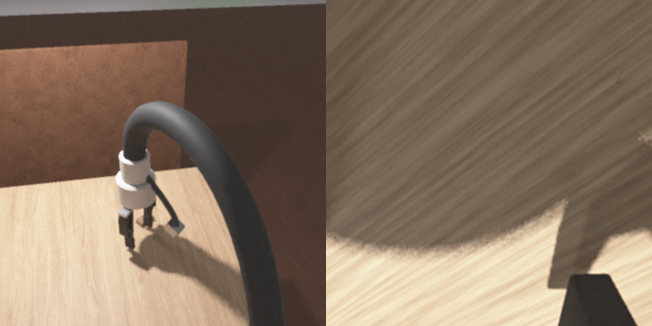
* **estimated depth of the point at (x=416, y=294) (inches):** 5
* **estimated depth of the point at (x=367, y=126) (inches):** 3
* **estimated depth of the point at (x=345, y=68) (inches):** 3
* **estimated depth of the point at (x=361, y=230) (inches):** 4
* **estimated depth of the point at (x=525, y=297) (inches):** 5
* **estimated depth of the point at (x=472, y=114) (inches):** 3
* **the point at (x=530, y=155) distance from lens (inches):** 4
